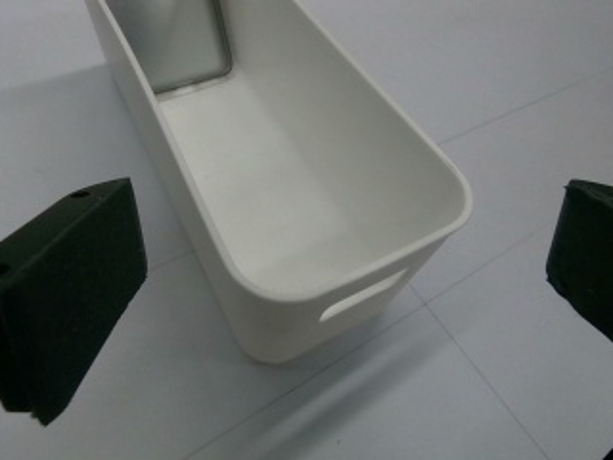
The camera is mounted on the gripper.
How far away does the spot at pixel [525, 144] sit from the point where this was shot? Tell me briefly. From the viewpoint of this photo, the spot at pixel [525, 144] is 32.0 centimeters away.
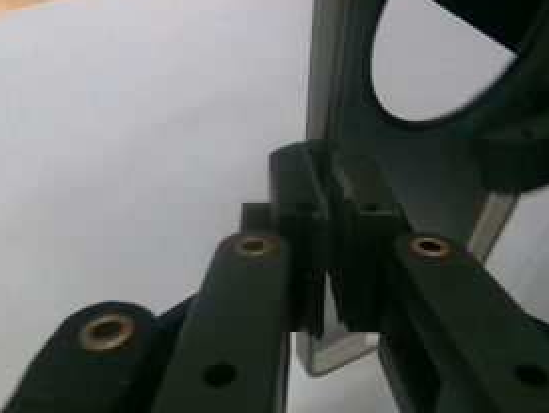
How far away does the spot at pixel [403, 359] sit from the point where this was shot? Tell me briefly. From the viewpoint of this photo, the spot at pixel [403, 359] is 7.8 centimeters away.
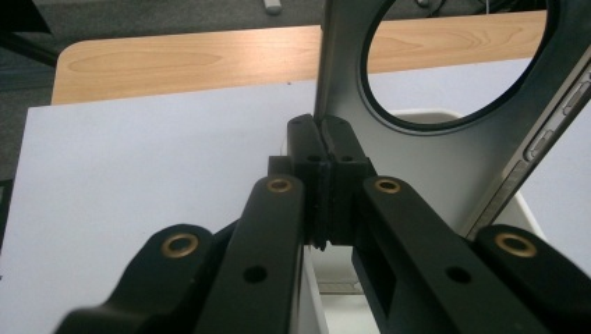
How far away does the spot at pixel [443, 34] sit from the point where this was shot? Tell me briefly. From the viewpoint of this photo, the spot at pixel [443, 34] is 36.3 centimeters away.
